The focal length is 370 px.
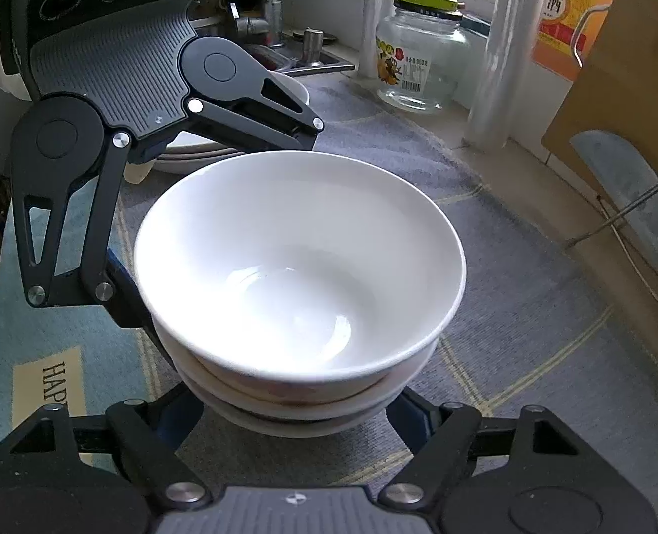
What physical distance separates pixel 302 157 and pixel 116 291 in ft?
0.300

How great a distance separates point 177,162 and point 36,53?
0.508 feet

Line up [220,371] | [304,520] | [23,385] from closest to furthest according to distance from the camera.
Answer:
[304,520], [220,371], [23,385]

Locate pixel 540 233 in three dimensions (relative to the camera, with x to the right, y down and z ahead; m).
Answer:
(0.182, -0.032, 0.281)

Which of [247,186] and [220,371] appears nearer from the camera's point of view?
[220,371]

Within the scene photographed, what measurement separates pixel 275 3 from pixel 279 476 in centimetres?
70.0

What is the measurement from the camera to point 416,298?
0.126m

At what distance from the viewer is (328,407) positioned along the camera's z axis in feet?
0.301

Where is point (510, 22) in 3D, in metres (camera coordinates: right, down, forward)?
(0.177, -0.235, 0.265)

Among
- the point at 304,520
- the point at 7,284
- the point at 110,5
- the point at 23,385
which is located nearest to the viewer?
the point at 304,520

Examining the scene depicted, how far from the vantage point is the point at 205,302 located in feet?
0.426

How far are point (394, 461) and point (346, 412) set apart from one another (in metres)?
0.089

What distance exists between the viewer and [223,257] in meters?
0.140

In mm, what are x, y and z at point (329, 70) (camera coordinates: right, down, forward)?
(7, -288, 489)

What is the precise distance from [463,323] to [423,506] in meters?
0.177

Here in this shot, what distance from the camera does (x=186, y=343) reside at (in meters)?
0.082

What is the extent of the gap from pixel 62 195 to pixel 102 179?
0.057ft

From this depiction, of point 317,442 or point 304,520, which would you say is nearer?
point 304,520

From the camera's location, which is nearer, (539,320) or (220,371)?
(220,371)

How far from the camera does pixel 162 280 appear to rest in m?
0.107

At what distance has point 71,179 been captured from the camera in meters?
0.115

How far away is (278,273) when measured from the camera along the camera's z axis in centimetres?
15.1

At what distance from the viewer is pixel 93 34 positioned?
114 millimetres
